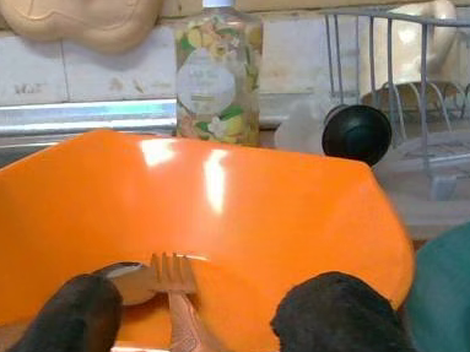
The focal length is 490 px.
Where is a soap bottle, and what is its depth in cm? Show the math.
Location: (220, 41)
Edge pixels: (176, 50), (260, 50)
Size in the image = 260 - 176 = 84 px
Actual size ≈ 7.7 cm
Depth = focal length * actual size / size in the image = 490 * 7.7 / 84 = 44.9 cm
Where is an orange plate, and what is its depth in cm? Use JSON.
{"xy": [273, 218], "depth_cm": 25.1}
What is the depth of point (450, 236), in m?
0.239
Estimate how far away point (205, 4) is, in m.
0.436
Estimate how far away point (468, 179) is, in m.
0.335
